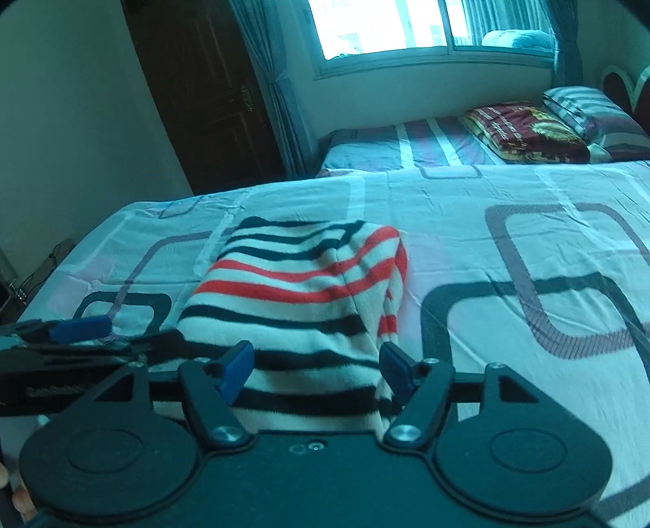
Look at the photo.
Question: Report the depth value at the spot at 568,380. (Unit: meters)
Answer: 0.176 m

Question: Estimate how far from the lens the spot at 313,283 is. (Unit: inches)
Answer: 10.8 in

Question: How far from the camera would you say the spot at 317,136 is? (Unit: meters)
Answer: 1.799 m

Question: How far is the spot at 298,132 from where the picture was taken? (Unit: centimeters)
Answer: 168.8 cm

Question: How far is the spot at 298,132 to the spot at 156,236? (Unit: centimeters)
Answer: 140.3 cm

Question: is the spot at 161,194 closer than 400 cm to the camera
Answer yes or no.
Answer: Yes

